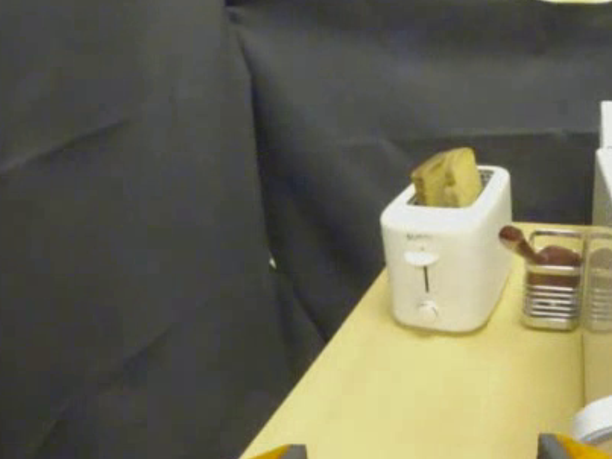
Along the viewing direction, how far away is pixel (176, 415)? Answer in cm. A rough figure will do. Around 83 centimeters.
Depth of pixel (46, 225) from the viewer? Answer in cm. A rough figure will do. I'd say 64 centimeters.
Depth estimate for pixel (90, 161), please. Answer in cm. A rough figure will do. Approximately 70 centimeters.
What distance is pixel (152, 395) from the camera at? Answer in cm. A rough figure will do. About 79 centimeters.
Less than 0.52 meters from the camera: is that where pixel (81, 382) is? No.
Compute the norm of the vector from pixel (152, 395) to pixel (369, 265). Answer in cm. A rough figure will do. Around 58 centimeters.
